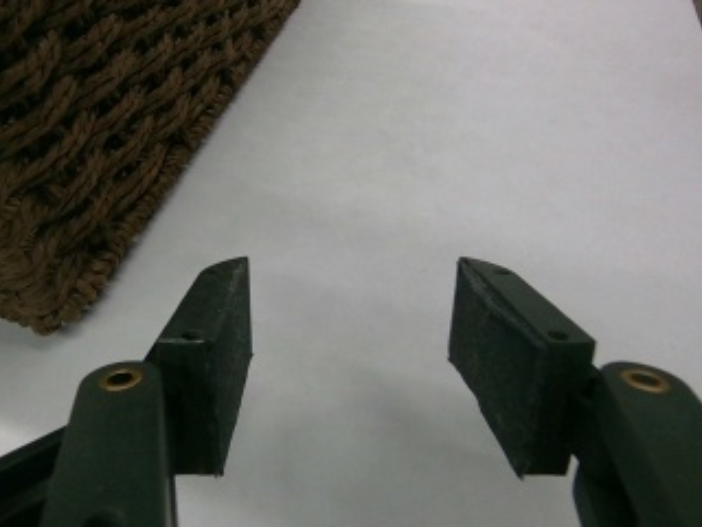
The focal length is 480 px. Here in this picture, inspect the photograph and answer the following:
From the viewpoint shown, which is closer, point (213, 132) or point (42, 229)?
point (42, 229)

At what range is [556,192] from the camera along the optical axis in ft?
0.593

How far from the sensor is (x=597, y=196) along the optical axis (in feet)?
0.593

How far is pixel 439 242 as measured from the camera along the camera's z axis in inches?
6.39

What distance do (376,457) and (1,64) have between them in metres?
0.119

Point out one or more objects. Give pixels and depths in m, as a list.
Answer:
- white tabletop (505, 132): 0.202 m

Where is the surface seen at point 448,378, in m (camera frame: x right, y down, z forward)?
(0.026, 0.031, 0.131)

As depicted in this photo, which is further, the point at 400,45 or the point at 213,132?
the point at 400,45

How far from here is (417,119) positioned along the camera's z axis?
0.672 ft

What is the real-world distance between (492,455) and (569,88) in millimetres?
177

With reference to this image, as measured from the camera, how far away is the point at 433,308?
0.476 ft

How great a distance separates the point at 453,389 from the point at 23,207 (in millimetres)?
115

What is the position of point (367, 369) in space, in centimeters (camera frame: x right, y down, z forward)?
(0.4, 2.9, 13.1)

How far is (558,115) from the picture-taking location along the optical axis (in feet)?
0.694

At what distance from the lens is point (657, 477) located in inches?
2.02

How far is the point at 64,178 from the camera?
114 millimetres

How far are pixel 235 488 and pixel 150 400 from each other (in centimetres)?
6.2

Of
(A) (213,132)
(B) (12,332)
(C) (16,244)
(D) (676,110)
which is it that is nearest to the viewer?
(C) (16,244)
